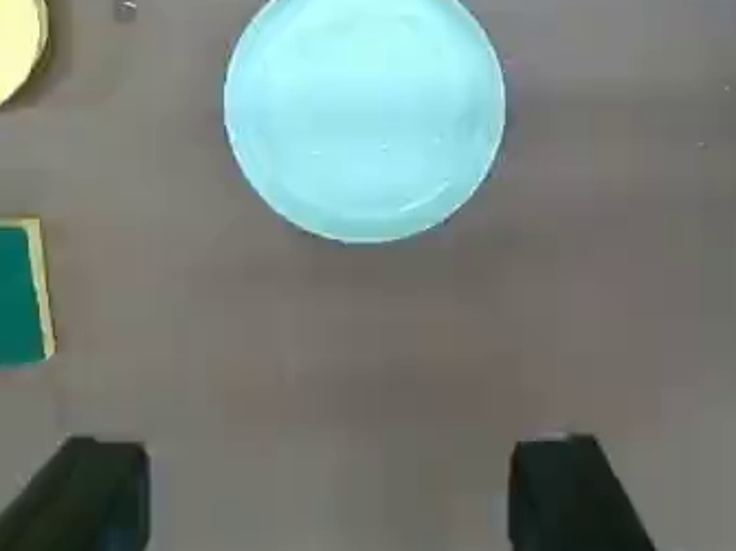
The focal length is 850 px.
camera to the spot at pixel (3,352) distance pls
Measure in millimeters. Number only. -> 611
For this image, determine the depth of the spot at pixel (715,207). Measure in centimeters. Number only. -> 58
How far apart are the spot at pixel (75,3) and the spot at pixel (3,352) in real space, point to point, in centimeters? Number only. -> 25
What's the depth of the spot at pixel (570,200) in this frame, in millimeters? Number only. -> 585
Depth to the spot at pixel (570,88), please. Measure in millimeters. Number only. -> 558
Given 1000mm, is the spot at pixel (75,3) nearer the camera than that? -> Yep
